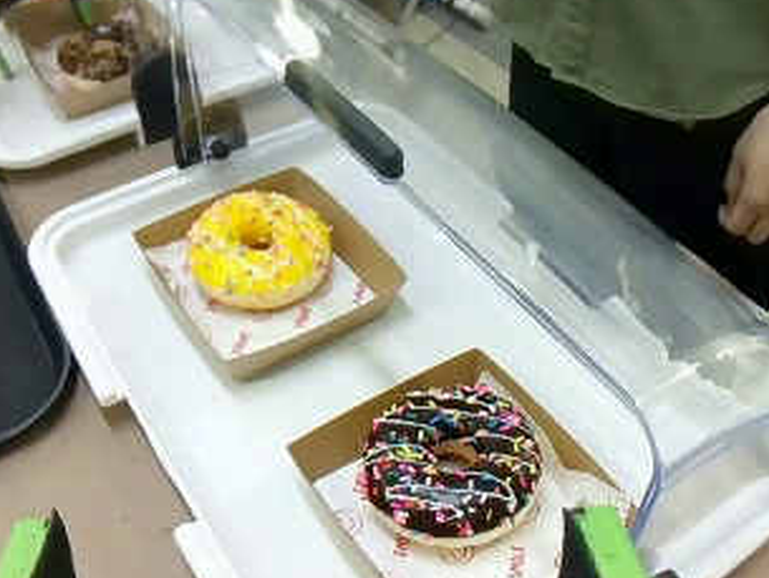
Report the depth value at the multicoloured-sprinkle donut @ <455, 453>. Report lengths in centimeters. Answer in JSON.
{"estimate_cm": 45.4}
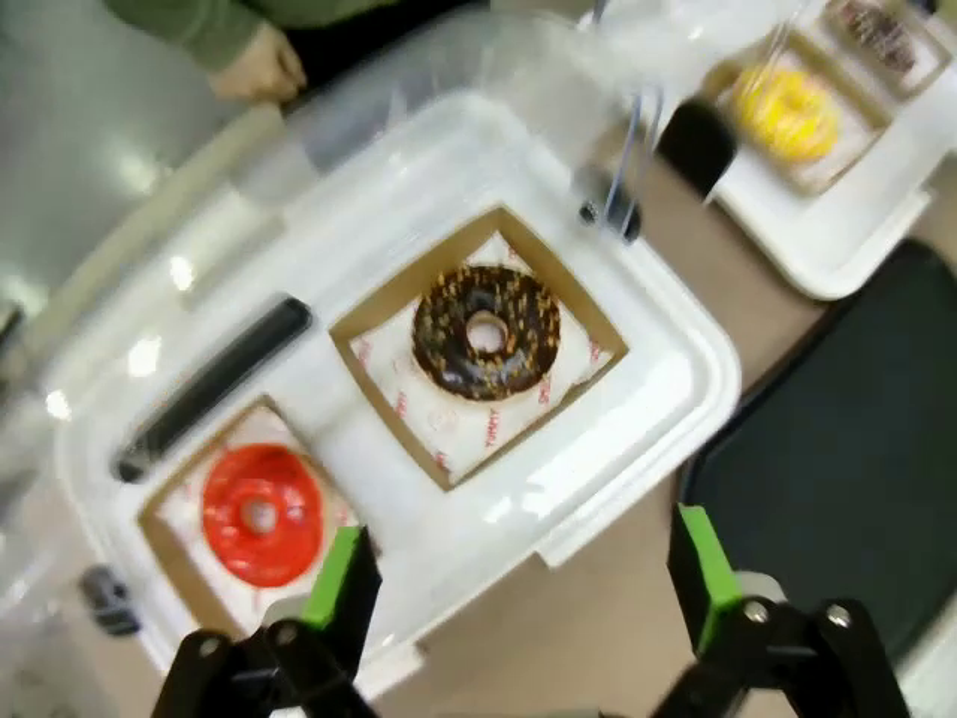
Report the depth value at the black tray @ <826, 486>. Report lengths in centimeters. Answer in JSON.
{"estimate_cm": 33.0}
